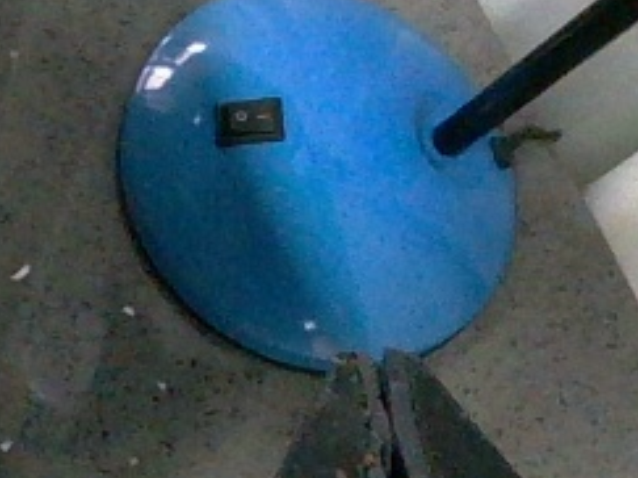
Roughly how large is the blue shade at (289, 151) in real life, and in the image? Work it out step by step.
Physical size ≈ 13.7 cm
Endpoints: (171, 33), (464, 326)
Size in pixels = √((464 − 171)² + (326 − 33)²) = 414 px
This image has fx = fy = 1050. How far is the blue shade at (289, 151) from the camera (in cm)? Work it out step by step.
Distance = focal length × physical size ÷ size in pixels = 1050 × 13.7 ÷ 414 = 34.7 cm
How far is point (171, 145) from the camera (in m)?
0.33
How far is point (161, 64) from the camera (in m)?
0.34
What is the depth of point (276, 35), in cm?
35.2
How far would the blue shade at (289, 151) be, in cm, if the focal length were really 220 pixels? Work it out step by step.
Distance = focal length × physical size ÷ size in pixels = 220 × 13.7 ÷ 414 = 7.3 cm
